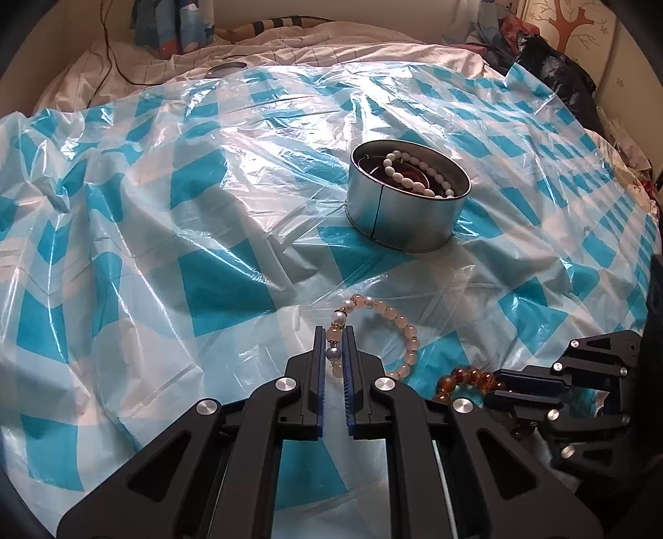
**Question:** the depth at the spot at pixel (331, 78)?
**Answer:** 40.0 cm

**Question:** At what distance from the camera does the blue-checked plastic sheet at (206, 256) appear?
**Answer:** 15.8 cm

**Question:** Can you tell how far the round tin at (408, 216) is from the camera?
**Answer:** 16.3 cm

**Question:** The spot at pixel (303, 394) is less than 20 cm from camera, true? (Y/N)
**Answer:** Y

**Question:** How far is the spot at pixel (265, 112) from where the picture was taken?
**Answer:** 28.8 cm

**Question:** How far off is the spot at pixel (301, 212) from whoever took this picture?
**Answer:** 19.0 cm

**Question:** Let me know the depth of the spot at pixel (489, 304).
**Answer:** 16.2 cm

